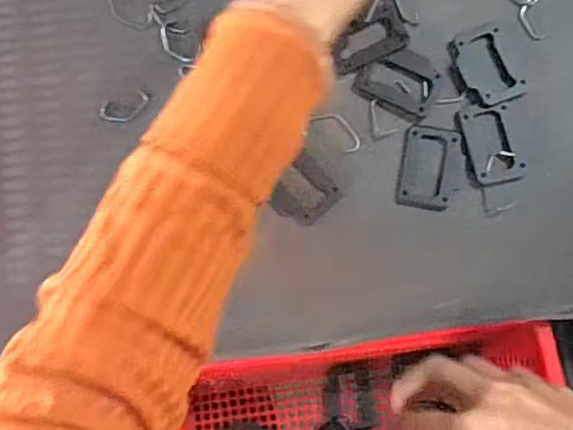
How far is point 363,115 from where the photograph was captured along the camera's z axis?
0.380 metres

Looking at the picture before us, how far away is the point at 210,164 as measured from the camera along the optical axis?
0.872 feet

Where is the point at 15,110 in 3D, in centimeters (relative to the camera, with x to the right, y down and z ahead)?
(-18.0, -7.0, 39.6)

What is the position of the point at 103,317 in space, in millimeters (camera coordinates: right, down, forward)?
(-77, 43, 251)

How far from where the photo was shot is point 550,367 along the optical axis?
38.2 cm

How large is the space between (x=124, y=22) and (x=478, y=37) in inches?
9.34

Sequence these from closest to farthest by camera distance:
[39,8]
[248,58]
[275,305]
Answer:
[248,58], [275,305], [39,8]

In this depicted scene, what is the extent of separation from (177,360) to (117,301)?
0.154 ft

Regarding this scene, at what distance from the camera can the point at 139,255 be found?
25.8 cm

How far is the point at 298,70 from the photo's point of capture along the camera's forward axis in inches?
10.99

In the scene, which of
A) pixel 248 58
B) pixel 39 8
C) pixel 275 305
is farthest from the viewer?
pixel 39 8

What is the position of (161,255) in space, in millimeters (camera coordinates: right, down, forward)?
(-55, 18, 260)

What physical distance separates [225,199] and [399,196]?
0.143m

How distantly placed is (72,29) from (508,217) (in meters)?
0.316

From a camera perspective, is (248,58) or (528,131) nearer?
(248,58)

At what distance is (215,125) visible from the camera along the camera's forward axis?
0.266 meters

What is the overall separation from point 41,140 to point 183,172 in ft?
0.574

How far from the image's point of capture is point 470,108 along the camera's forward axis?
37.4cm

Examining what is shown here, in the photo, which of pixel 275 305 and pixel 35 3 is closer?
pixel 275 305

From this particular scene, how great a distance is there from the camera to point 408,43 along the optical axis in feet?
1.257

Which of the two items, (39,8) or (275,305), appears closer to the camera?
(275,305)

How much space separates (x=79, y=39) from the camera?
404 millimetres

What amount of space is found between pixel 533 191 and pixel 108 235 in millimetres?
259
